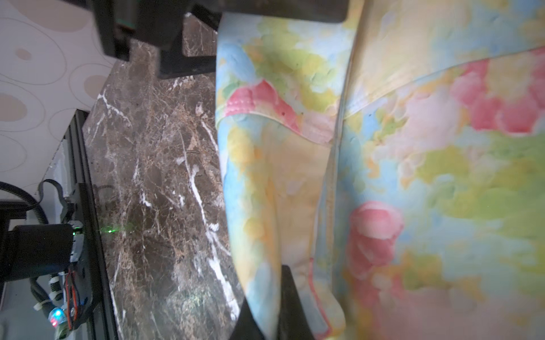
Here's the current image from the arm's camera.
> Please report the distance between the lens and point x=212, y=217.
It's about 17.1 centimetres away.
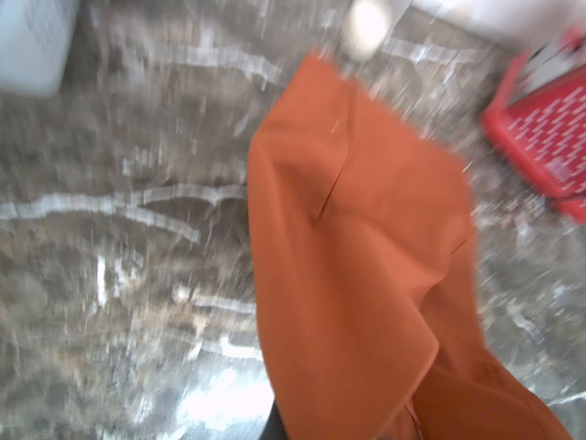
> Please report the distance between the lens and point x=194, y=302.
It's about 26.2 centimetres away.
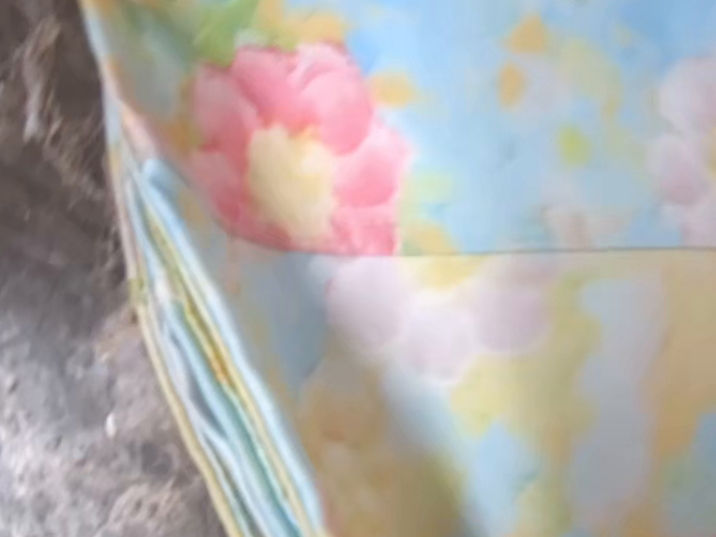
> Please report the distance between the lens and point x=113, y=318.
It's about 13.0 centimetres away.
